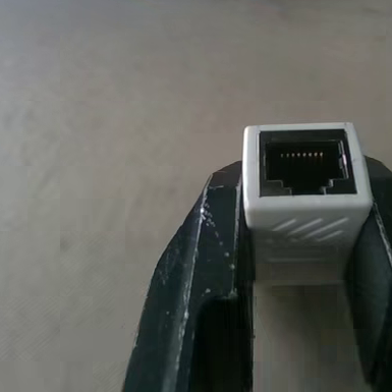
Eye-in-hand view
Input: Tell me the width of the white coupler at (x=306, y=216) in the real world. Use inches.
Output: About 0.8 in across.
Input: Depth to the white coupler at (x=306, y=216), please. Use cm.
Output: Around 6.9 cm.
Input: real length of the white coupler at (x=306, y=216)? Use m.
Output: around 0.032 m
